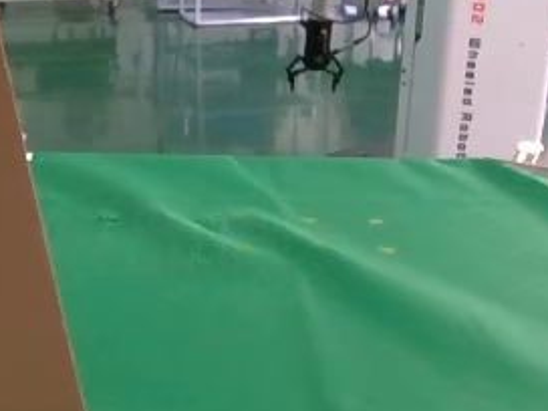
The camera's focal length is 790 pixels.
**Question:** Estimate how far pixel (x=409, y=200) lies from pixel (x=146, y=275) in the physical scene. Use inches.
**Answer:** Just about 12.0 in.

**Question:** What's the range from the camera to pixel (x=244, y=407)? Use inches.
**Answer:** The camera is 17.7 in from pixel (x=244, y=407).

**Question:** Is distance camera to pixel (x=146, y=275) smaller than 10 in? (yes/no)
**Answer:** no

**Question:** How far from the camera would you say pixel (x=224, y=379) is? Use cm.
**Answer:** Maybe 47.6 cm.

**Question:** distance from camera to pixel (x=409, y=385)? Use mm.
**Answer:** 483 mm from the camera.

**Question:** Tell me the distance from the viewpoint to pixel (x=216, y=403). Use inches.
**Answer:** Close to 17.7 in.

